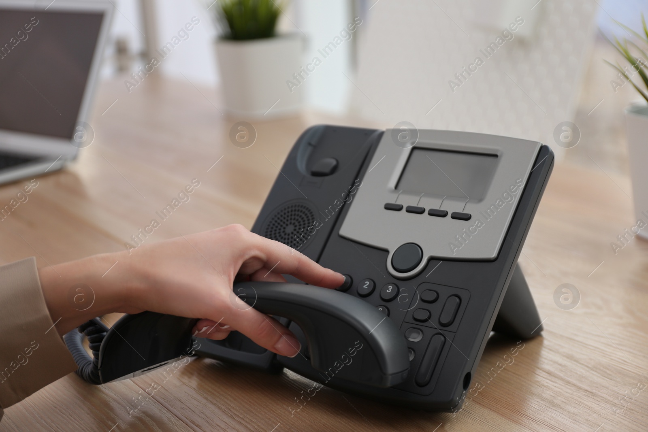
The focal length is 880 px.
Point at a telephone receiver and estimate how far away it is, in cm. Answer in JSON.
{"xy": [297, 304], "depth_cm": 43.4}
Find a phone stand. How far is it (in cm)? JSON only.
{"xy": [518, 310], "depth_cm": 49.4}
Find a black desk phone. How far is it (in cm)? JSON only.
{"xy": [388, 261], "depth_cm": 48.2}
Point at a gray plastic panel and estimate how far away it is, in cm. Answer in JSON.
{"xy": [440, 228], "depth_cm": 48.3}
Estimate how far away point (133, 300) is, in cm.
44.9
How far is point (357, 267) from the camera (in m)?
0.489
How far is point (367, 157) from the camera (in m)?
0.542
